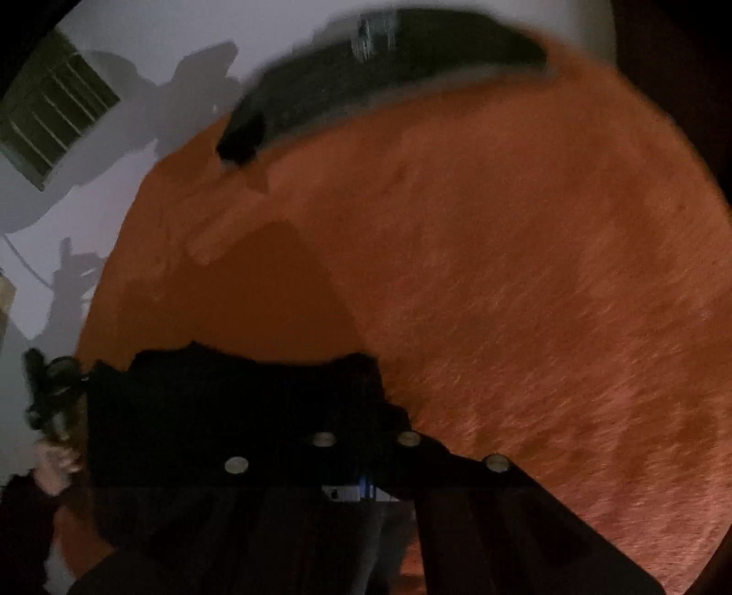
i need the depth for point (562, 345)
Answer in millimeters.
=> 138
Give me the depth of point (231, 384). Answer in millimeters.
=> 215
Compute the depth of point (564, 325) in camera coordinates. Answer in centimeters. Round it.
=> 14
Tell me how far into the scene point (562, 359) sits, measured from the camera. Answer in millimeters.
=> 135
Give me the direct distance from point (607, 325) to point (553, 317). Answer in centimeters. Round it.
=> 4
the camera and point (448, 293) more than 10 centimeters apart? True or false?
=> True
